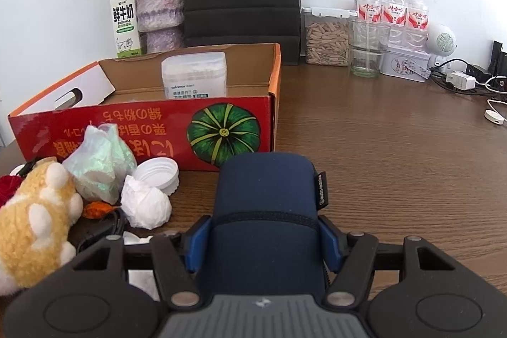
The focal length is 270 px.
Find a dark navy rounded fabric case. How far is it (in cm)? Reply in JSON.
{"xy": [264, 242], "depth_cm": 10.4}
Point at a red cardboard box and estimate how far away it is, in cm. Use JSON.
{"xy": [201, 133], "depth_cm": 20.5}
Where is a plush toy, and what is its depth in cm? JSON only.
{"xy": [42, 200], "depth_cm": 12.5}
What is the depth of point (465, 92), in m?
0.435
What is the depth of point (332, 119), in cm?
31.3
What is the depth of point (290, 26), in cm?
48.8
